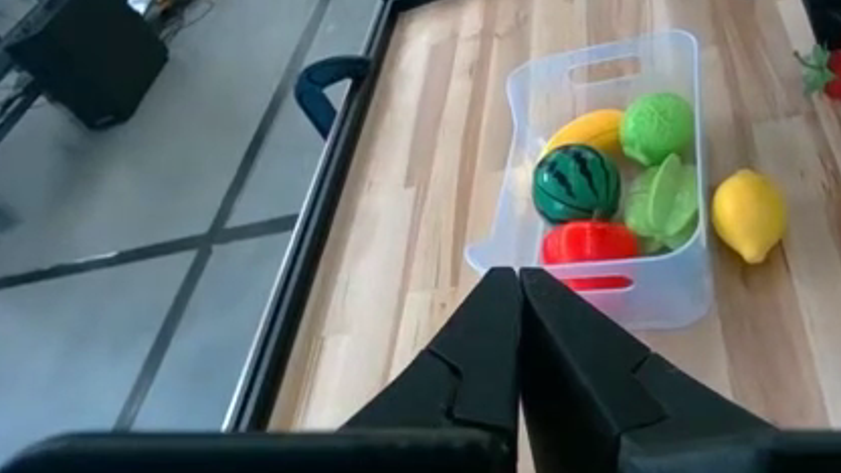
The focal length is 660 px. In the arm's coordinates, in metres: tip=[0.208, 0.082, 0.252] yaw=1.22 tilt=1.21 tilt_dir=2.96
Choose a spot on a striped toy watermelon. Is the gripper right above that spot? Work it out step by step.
Striped toy watermelon: pixel (577, 174)
Going straight down, the gripper lands: below the image
Offset right in the image ≈ -0.028 m
Offset up in the image ≈ 0.258 m
Image right, in the arm's axes = (cos(yaw), sin(yaw)) = (cos(1.22), sin(1.22)) = (0.344, 0.939)
Image up, in the arm's axes = (-sin(yaw), cos(yaw)) = (-0.939, 0.344)
Move = offset right * image right + offset up * image up = -0.028 * (0.344, 0.939) + 0.258 * (-0.939, 0.344) = (-0.252, 0.062) m
Target = tip + move = (0.208, 0.082) + (-0.252, 0.062) = (-0.044, 0.144) m
Length of the move = sqrt((-0.252)^2 + 0.062^2) = 0.260 m
Lined up (within 0.02 m)? 0.260 >= 0.02, so no
